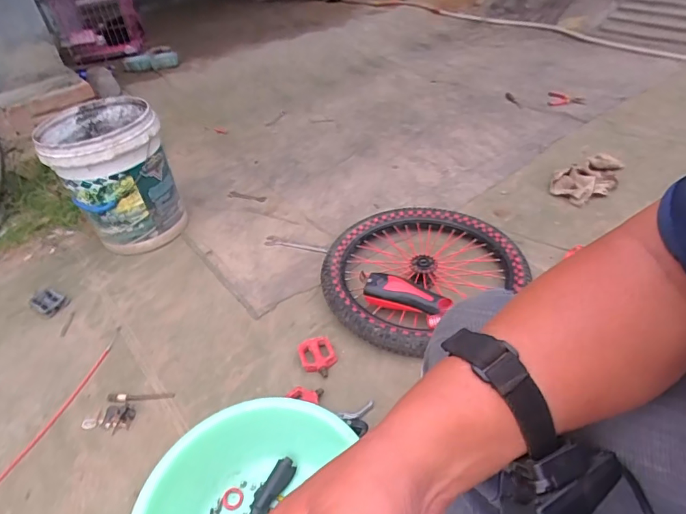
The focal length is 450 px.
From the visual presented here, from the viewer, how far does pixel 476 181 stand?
140.7 centimetres

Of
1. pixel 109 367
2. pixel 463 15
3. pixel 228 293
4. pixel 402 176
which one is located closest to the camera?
pixel 109 367

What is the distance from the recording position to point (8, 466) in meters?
0.83

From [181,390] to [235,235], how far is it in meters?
0.55

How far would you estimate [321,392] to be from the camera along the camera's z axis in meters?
0.88

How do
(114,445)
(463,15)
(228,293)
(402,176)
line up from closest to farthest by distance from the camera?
(114,445) → (228,293) → (402,176) → (463,15)

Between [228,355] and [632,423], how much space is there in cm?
79.3

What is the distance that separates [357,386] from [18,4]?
1744mm

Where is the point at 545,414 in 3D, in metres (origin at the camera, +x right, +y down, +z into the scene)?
(0.116, 0.090, 0.254)

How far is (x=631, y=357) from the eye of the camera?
0.828ft

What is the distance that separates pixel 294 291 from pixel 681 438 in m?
0.97

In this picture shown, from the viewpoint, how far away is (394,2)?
93.72 inches

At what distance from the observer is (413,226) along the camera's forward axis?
1242mm

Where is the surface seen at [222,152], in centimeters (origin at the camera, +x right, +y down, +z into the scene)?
(-49.1, -42.7, 182.3)

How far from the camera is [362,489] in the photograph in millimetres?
219

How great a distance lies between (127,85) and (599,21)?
205.4cm

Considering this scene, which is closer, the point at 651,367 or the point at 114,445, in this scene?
the point at 651,367

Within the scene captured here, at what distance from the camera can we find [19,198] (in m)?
1.49

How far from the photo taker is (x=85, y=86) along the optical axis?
1.69 meters

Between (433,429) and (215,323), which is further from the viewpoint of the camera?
(215,323)

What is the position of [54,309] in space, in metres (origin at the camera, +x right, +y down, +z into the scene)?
(-0.746, 0.135, 1.154)

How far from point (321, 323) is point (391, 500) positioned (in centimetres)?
87.1
